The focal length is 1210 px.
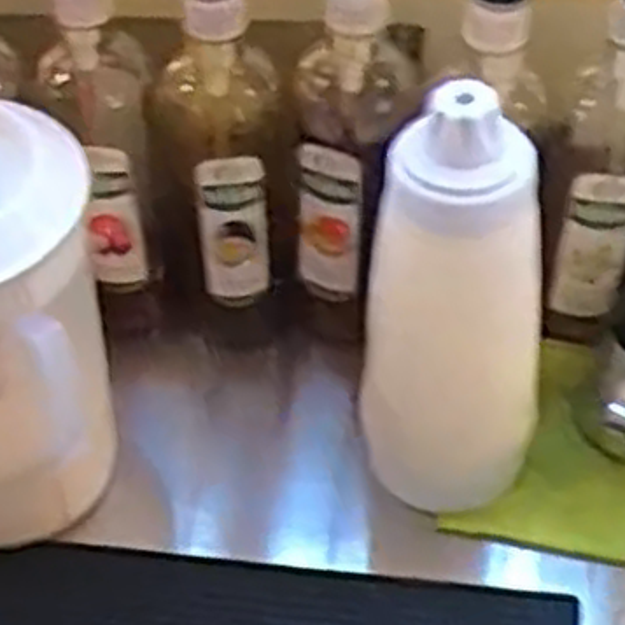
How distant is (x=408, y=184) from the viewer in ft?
1.861

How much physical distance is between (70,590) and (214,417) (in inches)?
7.17

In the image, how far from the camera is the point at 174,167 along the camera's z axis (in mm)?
742

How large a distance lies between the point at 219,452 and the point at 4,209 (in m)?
0.324

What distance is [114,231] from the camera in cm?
74.6

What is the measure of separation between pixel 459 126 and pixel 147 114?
0.225 m

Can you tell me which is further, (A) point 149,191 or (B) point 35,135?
(A) point 149,191

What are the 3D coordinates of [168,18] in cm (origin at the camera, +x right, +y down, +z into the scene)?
(-9.0, -18.3, 75.9)

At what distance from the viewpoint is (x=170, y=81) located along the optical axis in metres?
0.686

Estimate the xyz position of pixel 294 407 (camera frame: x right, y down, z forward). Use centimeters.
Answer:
(-1.2, 6.4, 82.0)

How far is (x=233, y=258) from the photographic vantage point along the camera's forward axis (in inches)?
29.68

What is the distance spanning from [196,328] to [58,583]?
7.88 inches

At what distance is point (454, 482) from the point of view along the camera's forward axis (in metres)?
0.704

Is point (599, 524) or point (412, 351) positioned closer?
point (412, 351)

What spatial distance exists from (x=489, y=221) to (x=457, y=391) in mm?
117

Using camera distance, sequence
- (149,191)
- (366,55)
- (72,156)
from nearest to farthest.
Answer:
(72,156) < (366,55) < (149,191)

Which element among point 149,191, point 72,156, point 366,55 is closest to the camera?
point 72,156

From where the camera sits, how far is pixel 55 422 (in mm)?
623

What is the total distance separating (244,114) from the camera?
0.705m

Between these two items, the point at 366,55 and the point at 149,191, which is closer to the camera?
the point at 366,55

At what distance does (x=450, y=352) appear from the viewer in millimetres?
643

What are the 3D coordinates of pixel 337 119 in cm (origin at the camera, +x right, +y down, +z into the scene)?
(1.4, -11.0, 70.2)

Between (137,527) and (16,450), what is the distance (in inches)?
4.55
